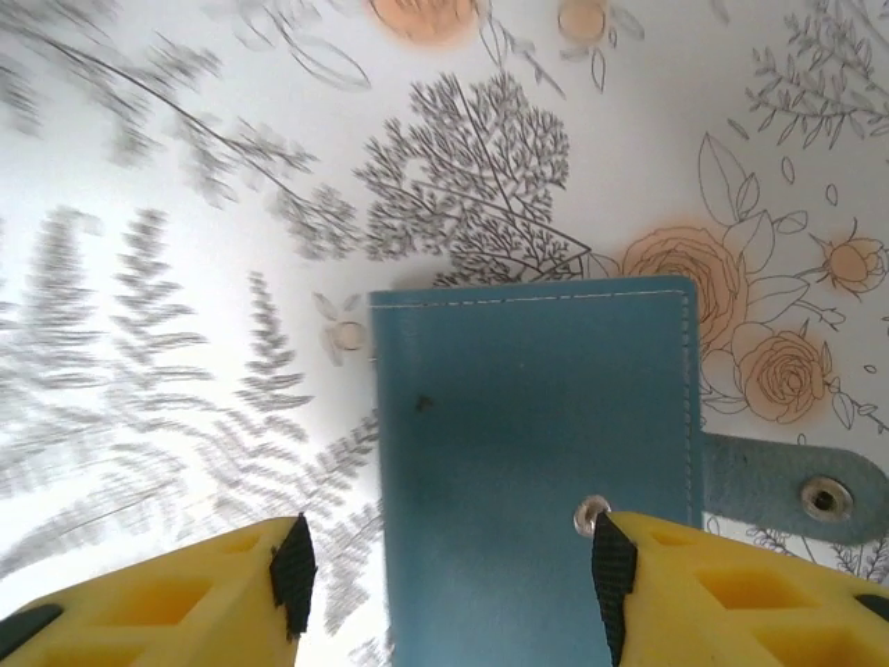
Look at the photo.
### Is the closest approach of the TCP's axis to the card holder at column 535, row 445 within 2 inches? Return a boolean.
true

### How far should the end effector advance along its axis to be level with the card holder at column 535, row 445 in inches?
1.2 inches

